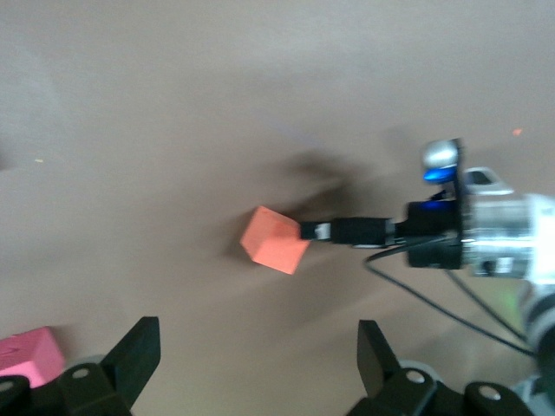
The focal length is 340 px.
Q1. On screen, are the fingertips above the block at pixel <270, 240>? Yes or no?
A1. No

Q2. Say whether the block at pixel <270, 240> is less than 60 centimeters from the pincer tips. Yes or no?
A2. Yes

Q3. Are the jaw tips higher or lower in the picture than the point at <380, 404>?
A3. Higher

